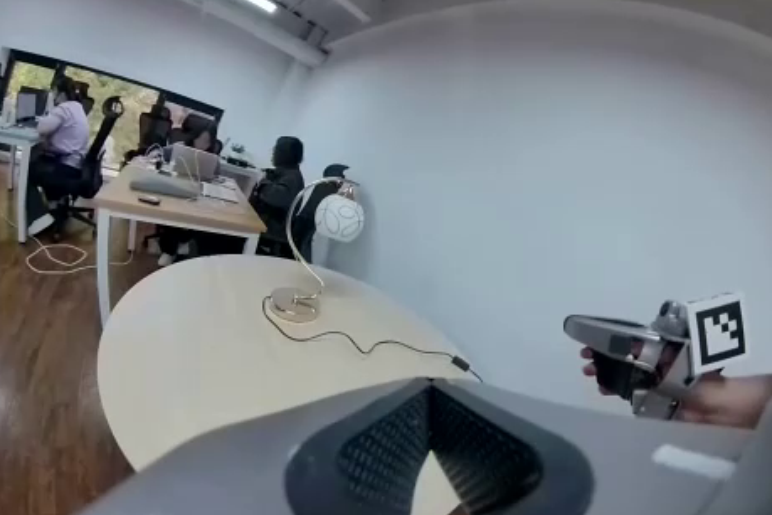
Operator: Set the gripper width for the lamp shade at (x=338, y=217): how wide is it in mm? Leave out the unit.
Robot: 120
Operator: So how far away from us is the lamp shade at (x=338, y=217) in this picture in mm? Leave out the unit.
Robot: 591
